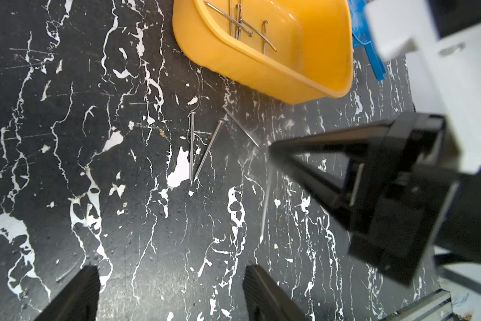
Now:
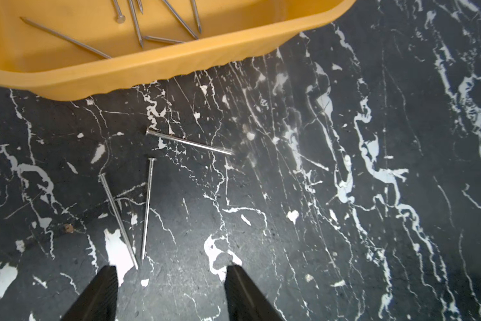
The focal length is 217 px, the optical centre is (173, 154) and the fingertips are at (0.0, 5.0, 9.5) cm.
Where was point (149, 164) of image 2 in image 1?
[217, 124]
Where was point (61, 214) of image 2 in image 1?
[161, 121]
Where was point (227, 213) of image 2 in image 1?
[246, 179]
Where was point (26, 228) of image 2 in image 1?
[138, 117]
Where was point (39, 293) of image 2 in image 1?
[129, 161]
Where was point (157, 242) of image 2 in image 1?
[205, 173]
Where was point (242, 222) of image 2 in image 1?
[252, 189]
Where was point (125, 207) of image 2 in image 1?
[196, 140]
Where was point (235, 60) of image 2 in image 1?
[275, 96]
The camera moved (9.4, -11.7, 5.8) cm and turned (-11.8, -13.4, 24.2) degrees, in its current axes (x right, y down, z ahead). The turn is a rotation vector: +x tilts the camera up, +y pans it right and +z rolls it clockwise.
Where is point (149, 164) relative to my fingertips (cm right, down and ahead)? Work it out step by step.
Match in image 1: (217, 124)
Lens distortion: small
Corrected for the turn = (217, 124) rotated by (11.8, 13.4, -24.2) degrees = (247, 44)
Parallax in y = 44 − 164 = -120 px
Pixels from centre = 44 − 154 = -110 px
Depth = (focal length × move down − pixels from centre × move ahead) ÷ parallax = (217 × (-11.7) − (-110) × 5.8) ÷ (-120) = (-2538.9 − (-638)) ÷ (-120) = -1900.9 ÷ (-120) = 15.8 cm
Right of the camera = (x − centre x) × depth ÷ focal length = (149 − 173) × 15.8 ÷ 217 = -1.7 cm
Down from the camera = (y − centre y) × depth ÷ focal length = (164 − 154) × 15.8 ÷ 217 = 0.7 cm
From the fingertips = (right, down, depth) − fingertips = (-1.7, 0.7, 15.8) − (0.0, 5.0, 9.5) = (-1.7, -4.3, 6.3) cm
Would closing now pinch that exact spot? no
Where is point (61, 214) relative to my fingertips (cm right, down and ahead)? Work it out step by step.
Match in image 1: (161, 121)
Lens distortion: small
Corrected for the turn = (161, 121) rotated by (11.8, 13.4, -24.2) degrees = (188, 71)
Parallax in y = 71 − 214 = -143 px
Pixels from centre = 71 − 154 = -83 px
Depth = (focal length × move down − pixels from centre × move ahead) ÷ parallax = (217 × (-11.7) − (-83) × 5.8) ÷ (-143) = (-2538.9 − (-481.4)) ÷ (-143) = -2057.5 ÷ (-143) = 14.4 cm
Right of the camera ≈ -7.4 cm
Down from the camera ≈ 3.7 cm
From the fingertips = (right, down, depth) − fingertips = (-7.4, 3.7, 14.4) − (0.0, 5.0, 9.5) = (-7.4, -1.3, 4.9) cm
Would closing now pinch that exact spot? no
